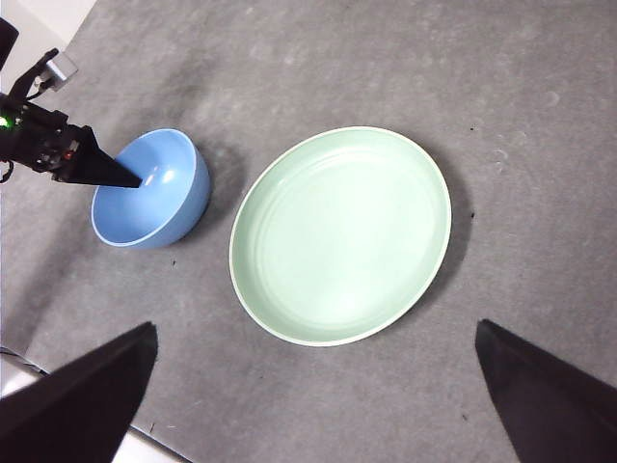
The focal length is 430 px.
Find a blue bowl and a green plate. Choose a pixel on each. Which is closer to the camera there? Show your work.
Blue bowl: at (148, 216), depth ≈ 49.8 cm
Green plate: at (341, 231), depth ≈ 38.5 cm
Compare the depths: 38.5 < 49.8
Closer to the camera: green plate
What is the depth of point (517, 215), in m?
0.330
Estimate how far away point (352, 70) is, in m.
0.465
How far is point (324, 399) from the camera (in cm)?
33.5
